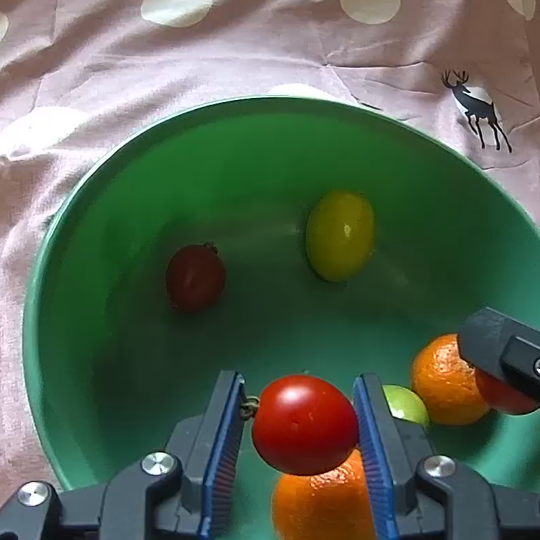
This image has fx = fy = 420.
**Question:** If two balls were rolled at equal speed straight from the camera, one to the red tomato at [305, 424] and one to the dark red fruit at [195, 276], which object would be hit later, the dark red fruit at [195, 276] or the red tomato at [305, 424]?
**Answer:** The dark red fruit.

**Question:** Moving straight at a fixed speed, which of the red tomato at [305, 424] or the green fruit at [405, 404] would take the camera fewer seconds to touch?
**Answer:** The red tomato.

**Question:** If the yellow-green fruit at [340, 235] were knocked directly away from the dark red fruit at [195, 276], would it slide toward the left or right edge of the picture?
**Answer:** Right.

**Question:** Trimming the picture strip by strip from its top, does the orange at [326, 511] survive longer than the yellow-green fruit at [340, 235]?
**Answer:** Yes.

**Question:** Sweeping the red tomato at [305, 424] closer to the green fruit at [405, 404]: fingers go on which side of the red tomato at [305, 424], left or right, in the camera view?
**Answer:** Left.

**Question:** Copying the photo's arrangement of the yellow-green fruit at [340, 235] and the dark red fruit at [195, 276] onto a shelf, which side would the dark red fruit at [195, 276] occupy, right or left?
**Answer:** Left.

